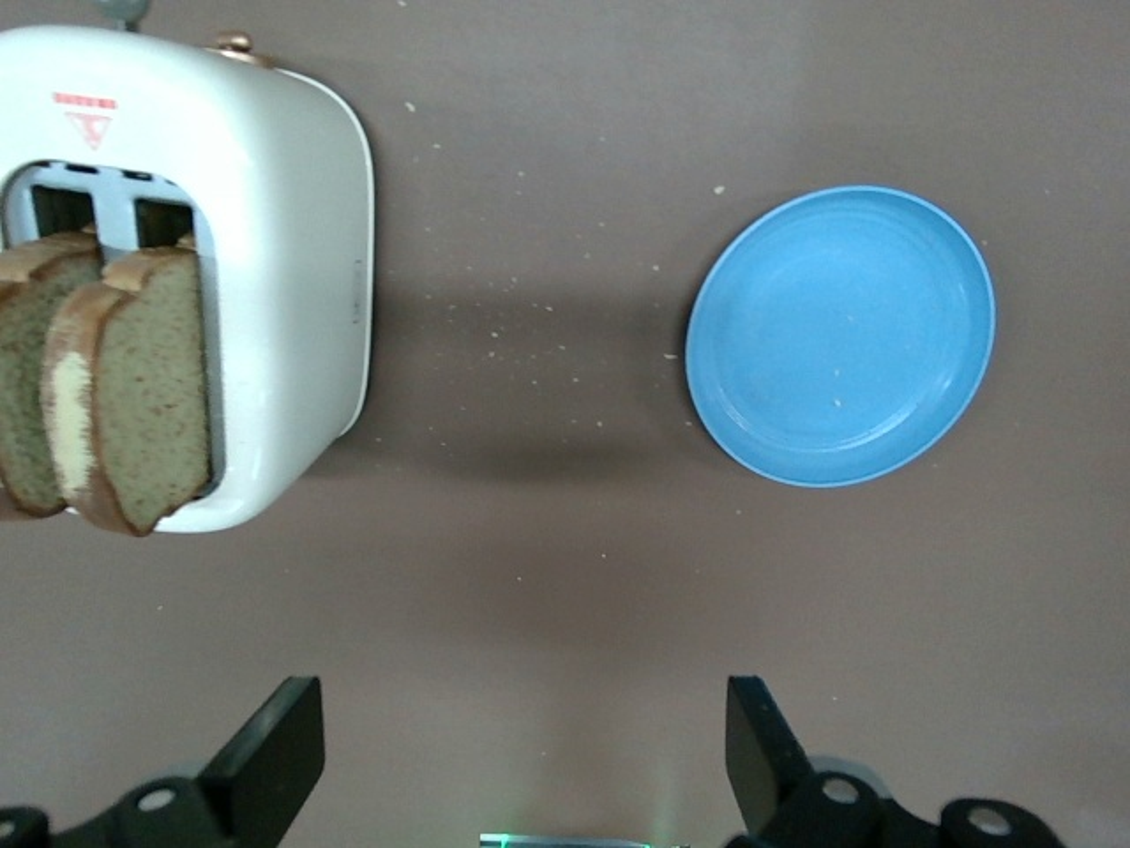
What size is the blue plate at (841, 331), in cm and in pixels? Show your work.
True size ≈ 19.7 cm
Edge pixels: (689, 335), (993, 335)
Size in pixels = 993 − 689 = 304 px
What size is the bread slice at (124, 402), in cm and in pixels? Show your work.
True size ≈ 10.5 cm
Edge pixels: (116, 262), (133, 534)
Size in pixels = √((133 − 116)² + (534 − 262)²) = 273 px
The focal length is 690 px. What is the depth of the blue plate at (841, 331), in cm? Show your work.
Depth = focal length × true size / size in pixels = 690 × 19.7 / 304 = 44.7 cm
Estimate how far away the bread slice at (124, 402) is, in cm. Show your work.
Depth = focal length × true size / size in pixels = 690 × 10.5 / 273 = 26.5 cm
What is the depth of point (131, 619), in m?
0.546
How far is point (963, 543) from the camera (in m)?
0.516
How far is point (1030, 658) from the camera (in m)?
0.554
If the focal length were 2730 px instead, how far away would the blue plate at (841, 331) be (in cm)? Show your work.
Depth = focal length × true size / size in pixels = 2730 × 19.7 / 304 = 176.9 cm
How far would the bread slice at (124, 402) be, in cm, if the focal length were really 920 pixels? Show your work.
Depth = focal length × true size / size in pixels = 920 × 10.5 / 273 = 35.4 cm
